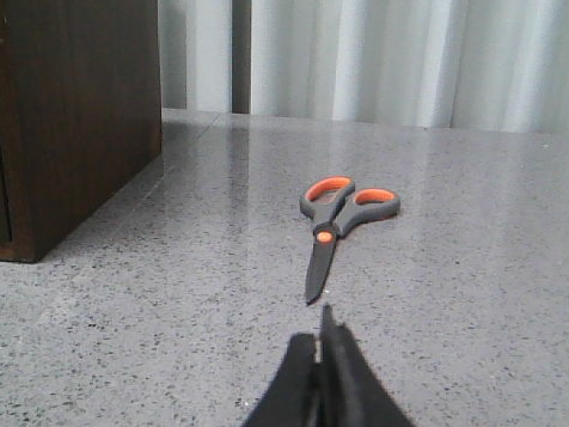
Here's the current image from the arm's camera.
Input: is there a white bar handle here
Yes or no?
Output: No
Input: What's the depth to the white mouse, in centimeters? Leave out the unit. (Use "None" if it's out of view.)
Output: None
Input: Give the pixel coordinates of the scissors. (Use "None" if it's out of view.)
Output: (x=335, y=225)
